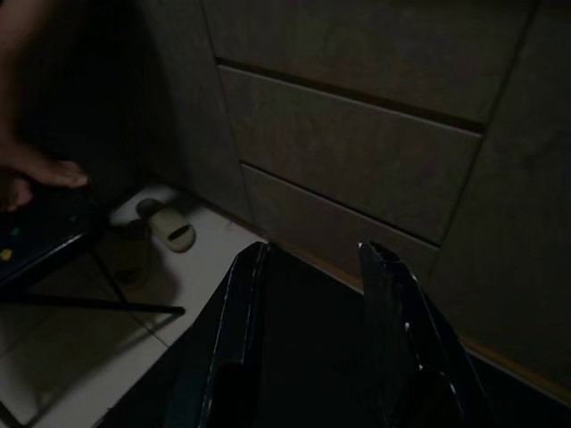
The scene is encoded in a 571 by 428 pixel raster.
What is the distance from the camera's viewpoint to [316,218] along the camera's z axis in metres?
0.80

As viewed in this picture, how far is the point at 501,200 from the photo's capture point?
0.49 meters

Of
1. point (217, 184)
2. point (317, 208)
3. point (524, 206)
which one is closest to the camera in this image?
point (524, 206)

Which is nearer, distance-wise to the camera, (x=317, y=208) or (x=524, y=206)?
(x=524, y=206)

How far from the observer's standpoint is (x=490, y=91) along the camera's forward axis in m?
0.41

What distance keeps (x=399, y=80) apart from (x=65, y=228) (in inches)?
25.28

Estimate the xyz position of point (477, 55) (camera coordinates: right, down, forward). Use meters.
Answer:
(0.205, -0.167, 0.392)

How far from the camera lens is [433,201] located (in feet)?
1.85

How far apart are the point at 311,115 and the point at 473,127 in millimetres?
250

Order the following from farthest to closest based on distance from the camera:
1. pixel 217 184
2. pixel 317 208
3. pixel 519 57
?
pixel 217 184, pixel 317 208, pixel 519 57

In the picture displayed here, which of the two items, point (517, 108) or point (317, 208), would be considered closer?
point (517, 108)

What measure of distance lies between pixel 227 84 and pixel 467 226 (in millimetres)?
486

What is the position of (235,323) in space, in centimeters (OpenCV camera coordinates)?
(-1.0, 2.2, 7.1)

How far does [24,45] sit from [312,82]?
499mm

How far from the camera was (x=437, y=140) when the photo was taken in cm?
48.9

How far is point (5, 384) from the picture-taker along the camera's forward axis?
2.813 feet

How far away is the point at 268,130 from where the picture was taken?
0.70m

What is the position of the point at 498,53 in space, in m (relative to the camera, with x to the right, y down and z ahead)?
(0.219, -0.164, 0.379)

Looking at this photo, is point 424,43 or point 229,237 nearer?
point 424,43

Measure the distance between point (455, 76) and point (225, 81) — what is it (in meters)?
0.41

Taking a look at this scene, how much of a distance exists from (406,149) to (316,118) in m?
0.16

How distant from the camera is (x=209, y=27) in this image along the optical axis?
0.61 meters

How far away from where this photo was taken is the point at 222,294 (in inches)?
3.12
